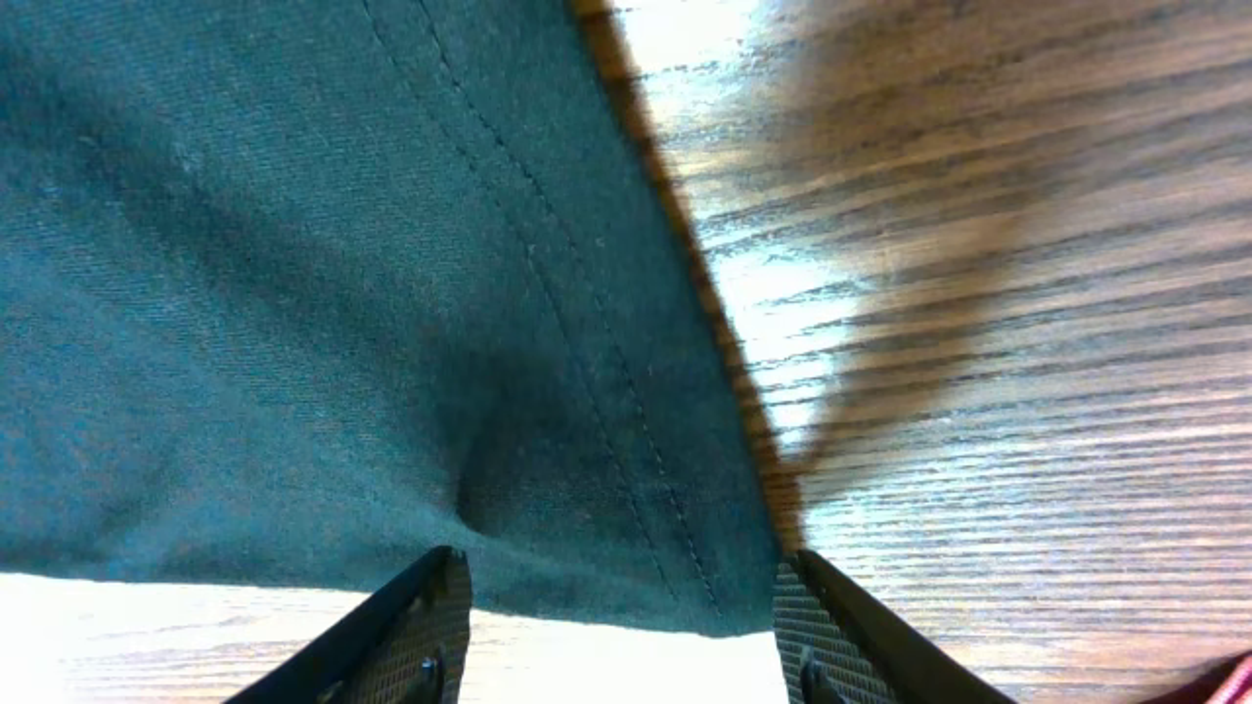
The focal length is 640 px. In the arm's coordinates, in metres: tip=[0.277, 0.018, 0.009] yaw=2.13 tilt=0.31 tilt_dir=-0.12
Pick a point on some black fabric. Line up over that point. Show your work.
Black fabric: pixel (358, 352)
Going straight down, the gripper lands at: (637, 505)
Error right in the image ≈ -0.044 m
Error up in the image ≈ 0.026 m
Image right, in the arm's axes = (cos(yaw), sin(yaw)) = (cos(2.13), sin(2.13)) = (-0.531, 0.848)
Image up, in the arm's axes = (-sin(yaw), cos(yaw)) = (-0.848, -0.531)
Move = error right × image right + error up × image up = -0.044 × (-0.531, 0.848) + 0.026 × (-0.848, -0.531) = (0.001, -0.051) m
Target = tip + move = (0.277, 0.018) + (0.001, -0.051) = (0.278, -0.033) m
Length of the move = √(0.001² + (-0.051)²) = 0.051 m
Lined up already (within 0.02 m)? 0.051 ≥ 0.02, so no
